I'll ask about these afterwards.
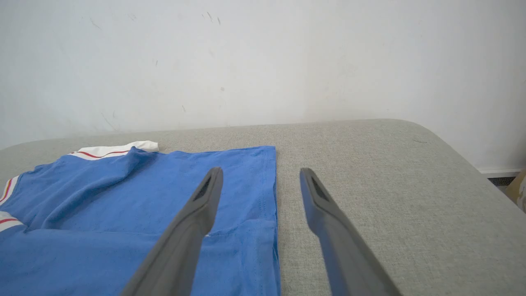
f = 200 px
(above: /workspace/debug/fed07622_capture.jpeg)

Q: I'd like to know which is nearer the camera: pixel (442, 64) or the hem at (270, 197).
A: the hem at (270, 197)
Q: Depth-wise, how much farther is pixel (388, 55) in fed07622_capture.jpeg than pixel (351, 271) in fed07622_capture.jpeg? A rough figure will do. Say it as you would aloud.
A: forty-two centimetres
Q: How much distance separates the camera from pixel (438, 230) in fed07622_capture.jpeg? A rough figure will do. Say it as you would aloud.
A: twenty centimetres
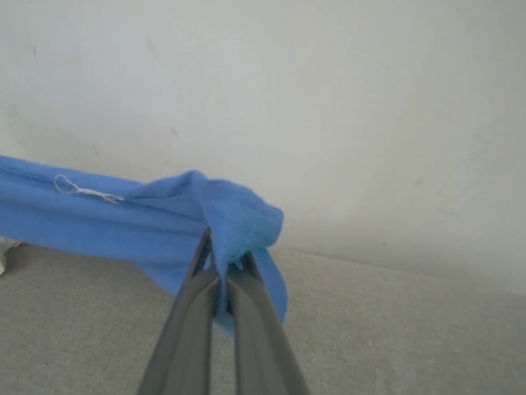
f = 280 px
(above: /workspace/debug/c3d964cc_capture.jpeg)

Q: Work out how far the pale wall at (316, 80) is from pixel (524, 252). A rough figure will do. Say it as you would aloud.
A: thirty-five centimetres
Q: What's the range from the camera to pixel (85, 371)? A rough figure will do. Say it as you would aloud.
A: seventeen centimetres
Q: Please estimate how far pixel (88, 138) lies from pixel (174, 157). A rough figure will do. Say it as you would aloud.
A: twelve centimetres
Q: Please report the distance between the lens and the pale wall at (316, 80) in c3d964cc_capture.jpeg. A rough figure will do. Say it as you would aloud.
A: twenty-eight centimetres
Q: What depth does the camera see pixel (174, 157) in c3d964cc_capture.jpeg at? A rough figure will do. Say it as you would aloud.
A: thirty-five centimetres
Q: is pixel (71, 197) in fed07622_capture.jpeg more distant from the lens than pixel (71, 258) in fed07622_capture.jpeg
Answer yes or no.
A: yes
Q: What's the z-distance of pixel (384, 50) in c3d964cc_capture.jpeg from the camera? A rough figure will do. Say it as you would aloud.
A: twenty-six centimetres
